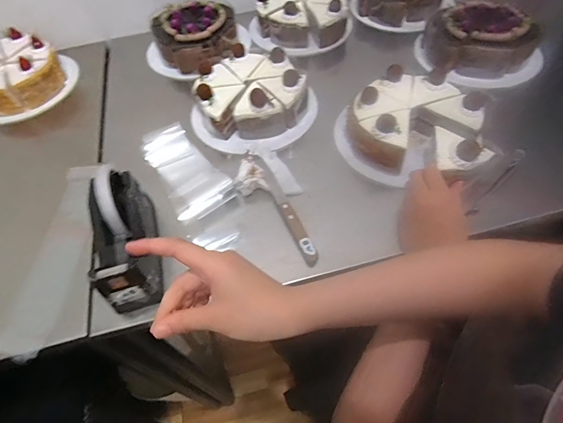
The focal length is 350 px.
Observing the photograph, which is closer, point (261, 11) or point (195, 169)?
point (195, 169)

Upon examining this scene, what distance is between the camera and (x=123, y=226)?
41.0cm

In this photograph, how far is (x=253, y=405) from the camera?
1.003m

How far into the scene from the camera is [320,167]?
51.3 centimetres

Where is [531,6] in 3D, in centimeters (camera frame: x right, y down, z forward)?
(56.9, -46.7, 80.5)

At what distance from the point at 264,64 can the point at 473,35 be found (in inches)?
13.54

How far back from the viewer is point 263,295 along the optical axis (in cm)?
29.1

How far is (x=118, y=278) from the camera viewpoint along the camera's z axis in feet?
1.226

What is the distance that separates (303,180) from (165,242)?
254 mm

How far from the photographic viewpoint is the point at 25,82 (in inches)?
24.00

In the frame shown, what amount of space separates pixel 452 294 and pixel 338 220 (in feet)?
0.632

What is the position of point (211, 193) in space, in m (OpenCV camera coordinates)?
(-0.100, -0.026, 0.504)

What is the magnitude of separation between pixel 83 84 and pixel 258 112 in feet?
1.392

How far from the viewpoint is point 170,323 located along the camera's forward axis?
0.968 feet

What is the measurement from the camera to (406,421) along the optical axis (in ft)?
1.149

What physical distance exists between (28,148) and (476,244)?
2.655 ft

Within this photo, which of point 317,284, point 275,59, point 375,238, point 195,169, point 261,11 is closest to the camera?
point 317,284

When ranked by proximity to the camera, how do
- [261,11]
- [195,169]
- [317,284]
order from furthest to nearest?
1. [261,11]
2. [195,169]
3. [317,284]

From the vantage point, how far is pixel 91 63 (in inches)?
28.84

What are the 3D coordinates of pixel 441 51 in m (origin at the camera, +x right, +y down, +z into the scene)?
(0.271, -0.272, 0.600)

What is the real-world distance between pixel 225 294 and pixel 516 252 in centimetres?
25.7

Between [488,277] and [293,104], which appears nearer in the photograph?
[488,277]

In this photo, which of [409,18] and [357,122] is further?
[409,18]
